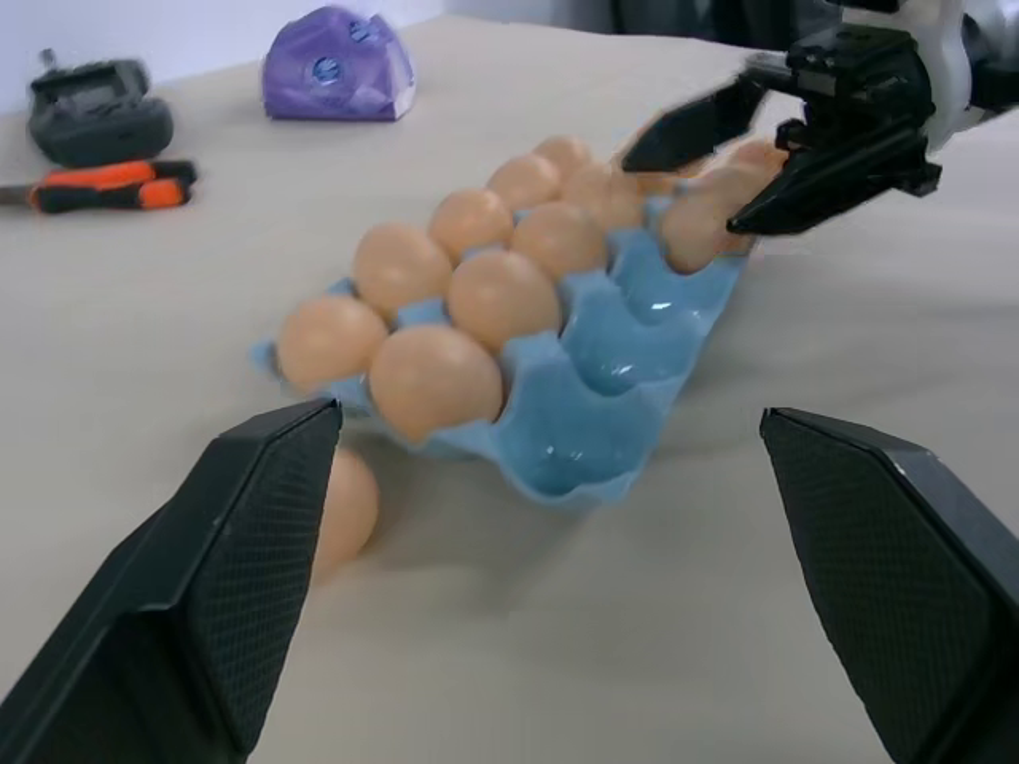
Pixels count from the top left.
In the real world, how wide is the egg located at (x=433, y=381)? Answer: Best guess: 41 mm.
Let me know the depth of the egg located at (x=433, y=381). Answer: It's 196 mm away.
